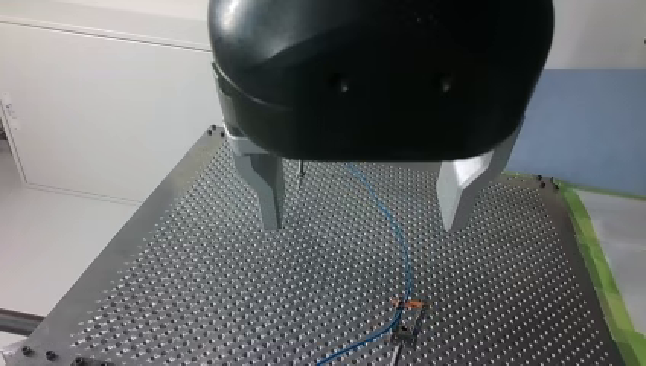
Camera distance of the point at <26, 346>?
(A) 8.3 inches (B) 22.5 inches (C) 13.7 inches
(B) 22.5 inches
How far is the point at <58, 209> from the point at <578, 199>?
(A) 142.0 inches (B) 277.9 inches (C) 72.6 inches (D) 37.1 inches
(C) 72.6 inches
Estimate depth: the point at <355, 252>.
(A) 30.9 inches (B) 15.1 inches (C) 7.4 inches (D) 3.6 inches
(A) 30.9 inches
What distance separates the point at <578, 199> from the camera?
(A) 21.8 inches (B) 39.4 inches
(B) 39.4 inches
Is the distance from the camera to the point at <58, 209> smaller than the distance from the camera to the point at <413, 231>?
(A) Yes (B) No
(B) No
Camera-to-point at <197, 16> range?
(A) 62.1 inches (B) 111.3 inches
(A) 62.1 inches
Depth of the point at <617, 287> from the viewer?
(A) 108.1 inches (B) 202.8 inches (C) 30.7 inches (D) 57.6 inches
(C) 30.7 inches
